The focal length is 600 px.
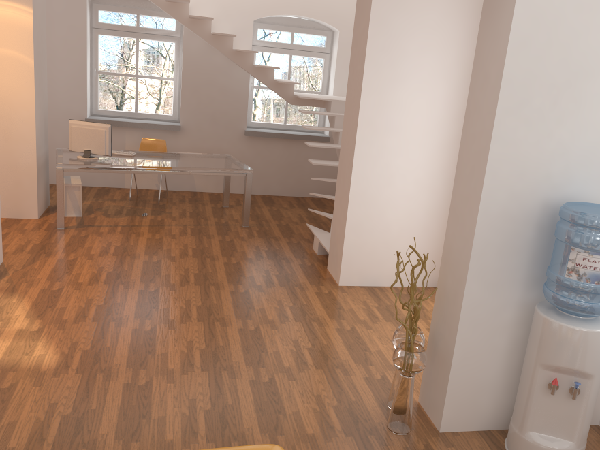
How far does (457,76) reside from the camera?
5588mm

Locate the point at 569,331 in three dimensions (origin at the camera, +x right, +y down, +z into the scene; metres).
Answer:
(1.40, 0.56, 3.10)

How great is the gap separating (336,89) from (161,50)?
11.3ft

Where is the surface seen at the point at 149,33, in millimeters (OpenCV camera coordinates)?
(-2206, -2808, 8980)

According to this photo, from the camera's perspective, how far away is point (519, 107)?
3.15 meters

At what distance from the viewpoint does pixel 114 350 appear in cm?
428

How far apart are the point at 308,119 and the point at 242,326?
24.0 feet

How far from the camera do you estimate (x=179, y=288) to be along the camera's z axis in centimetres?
549

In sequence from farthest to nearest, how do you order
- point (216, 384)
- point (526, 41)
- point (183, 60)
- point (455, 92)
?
point (183, 60), point (455, 92), point (216, 384), point (526, 41)

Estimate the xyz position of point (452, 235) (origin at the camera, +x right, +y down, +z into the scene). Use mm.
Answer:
(907, 65, 3564)

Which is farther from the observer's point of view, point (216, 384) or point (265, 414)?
point (216, 384)

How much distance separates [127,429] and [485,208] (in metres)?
2.34

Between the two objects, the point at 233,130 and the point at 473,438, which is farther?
the point at 233,130

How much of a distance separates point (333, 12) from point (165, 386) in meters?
6.82

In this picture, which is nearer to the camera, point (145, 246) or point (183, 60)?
point (145, 246)

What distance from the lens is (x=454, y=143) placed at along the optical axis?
5761mm

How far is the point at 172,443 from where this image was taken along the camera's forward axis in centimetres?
331

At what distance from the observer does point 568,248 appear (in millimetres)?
3085

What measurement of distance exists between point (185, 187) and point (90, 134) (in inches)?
94.0

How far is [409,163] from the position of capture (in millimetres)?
5731

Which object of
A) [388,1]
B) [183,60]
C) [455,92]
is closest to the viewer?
[388,1]

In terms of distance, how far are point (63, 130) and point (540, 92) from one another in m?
7.35

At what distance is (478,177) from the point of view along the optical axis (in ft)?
10.8
